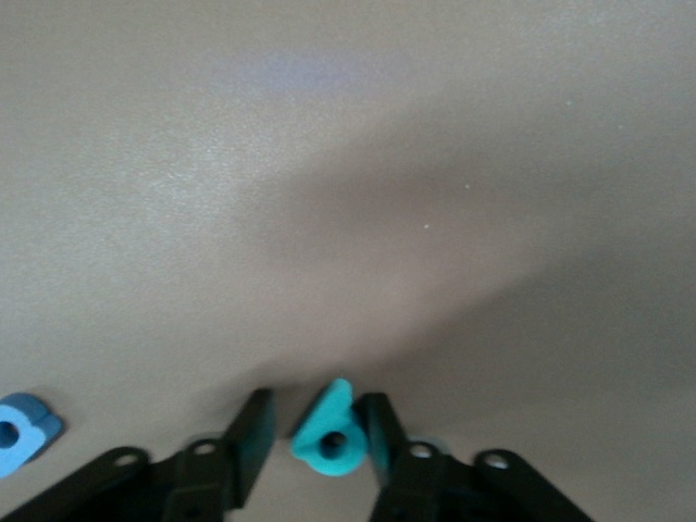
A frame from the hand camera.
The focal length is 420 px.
**Measure how far the point at 41,45 and the point at 207,108 are from each other. In cm, please. Round it.**
6

**Measure how far the point at 47,136 and the point at 165,367 are from each other. In cm, please. Round it.**
9

**Measure how far the point at 491,480 and the point at 165,225 are from each other. In cm, please. Round it.**
13

**Tell me the distance from the viewpoint to the point at 491,480. In cm, please. Round it.**
10

**In this picture, how far from the camera is the point at 508,101 in cm? Round it.**
13

**From where this photo was taken, how far away is the point at 165,367 in cm? Round it.**
15

